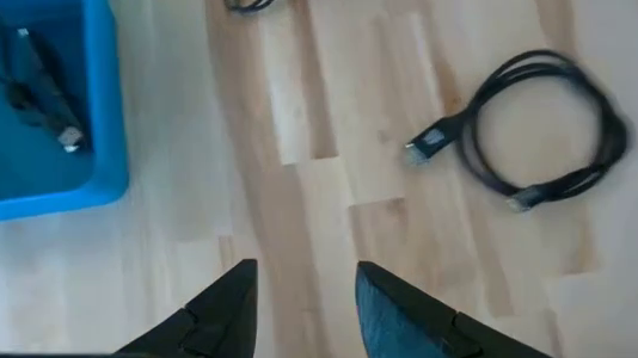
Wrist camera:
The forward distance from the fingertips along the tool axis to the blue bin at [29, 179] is 200 millimeters.
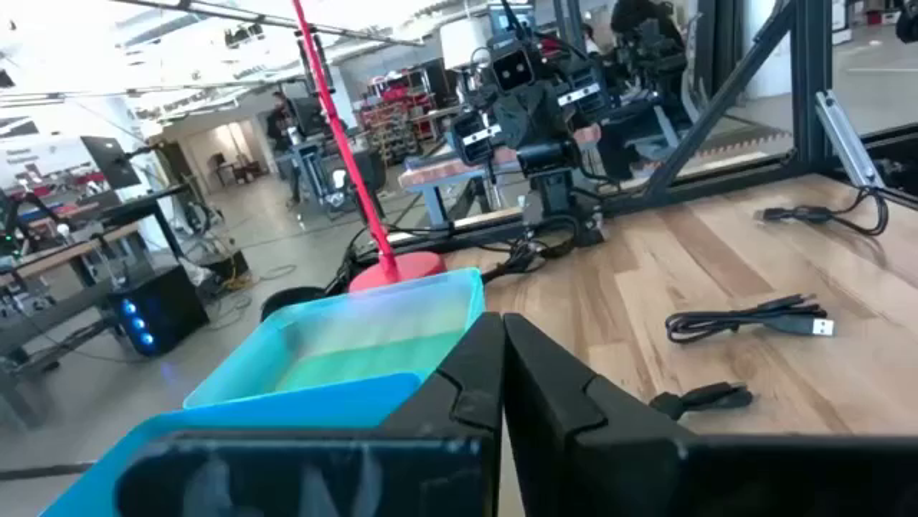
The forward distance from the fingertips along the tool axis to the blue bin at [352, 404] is 192 millimeters.
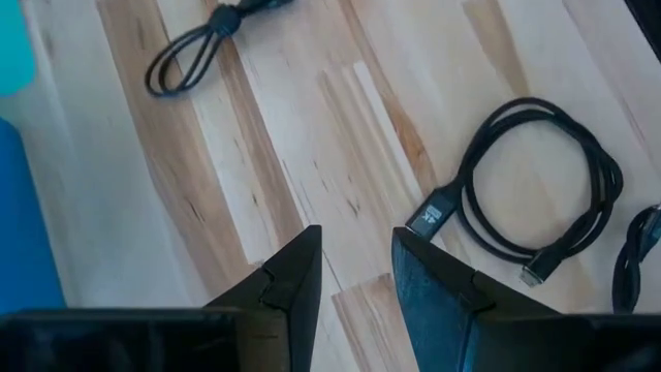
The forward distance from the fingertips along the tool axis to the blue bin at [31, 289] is 68 millimeters.
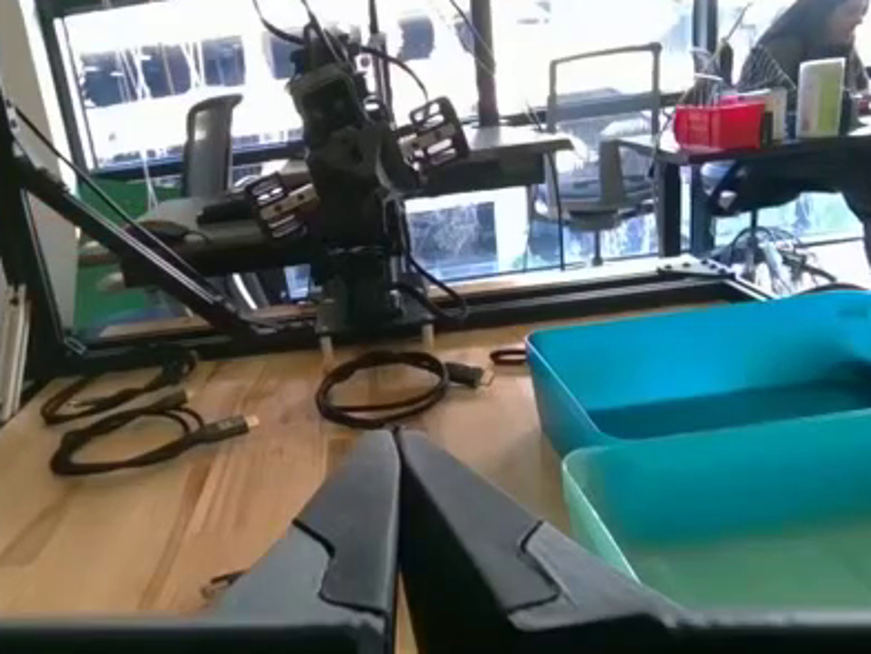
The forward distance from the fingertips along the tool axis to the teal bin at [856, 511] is 225 millimeters.
